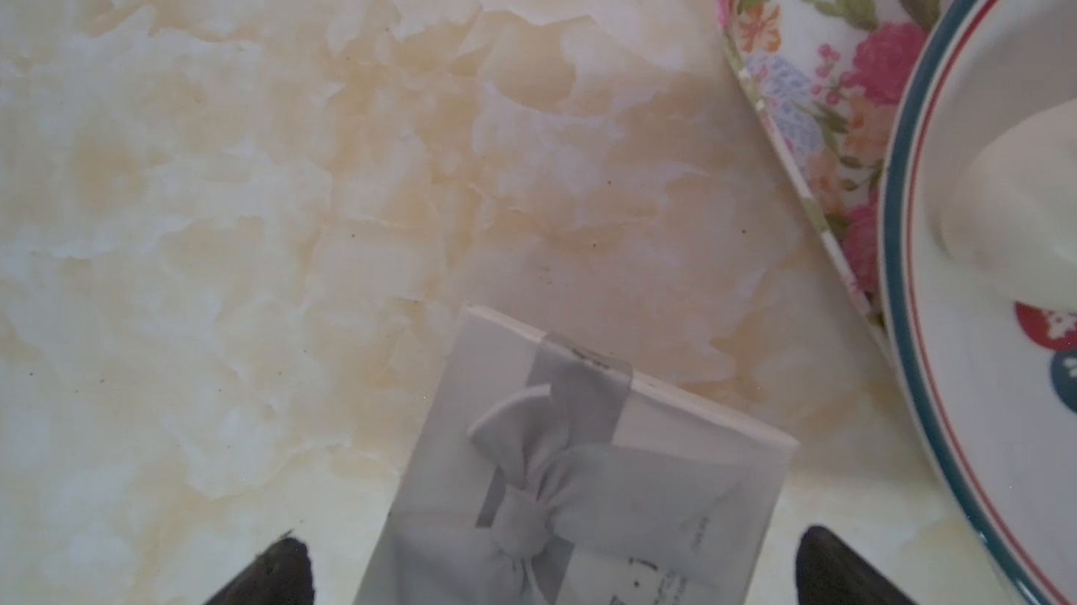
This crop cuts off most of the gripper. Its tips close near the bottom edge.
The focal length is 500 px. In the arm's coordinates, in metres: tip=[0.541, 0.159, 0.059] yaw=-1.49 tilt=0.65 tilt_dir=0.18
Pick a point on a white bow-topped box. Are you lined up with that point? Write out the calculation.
White bow-topped box: pixel (549, 600)
Spot straight below the gripper: (557, 557)
Offset right in the image ≈ -0.002 m
Offset up in the image ≈ -0.008 m
Image right, in the arm's axes = (cos(yaw), sin(yaw)) = (cos(-1.49), sin(-1.49)) = (0.081, -0.997)
Image up, in the arm's axes = (-sin(yaw), cos(yaw)) = (0.997, 0.081)
Move = offset right · image right + offset up · image up = -0.002 · (0.081, -0.997) + (-0.008) · (0.997, 0.081) = (-0.008, 0.001) m
New position = tip + move = (0.541, 0.159) + (-0.008, 0.001) = (0.533, 0.160) m
Length of the move = √((-0.008)² + 0.001²) = 0.008 m
Lined up (within 0.02 m)? 0.008 < 0.02, so yes
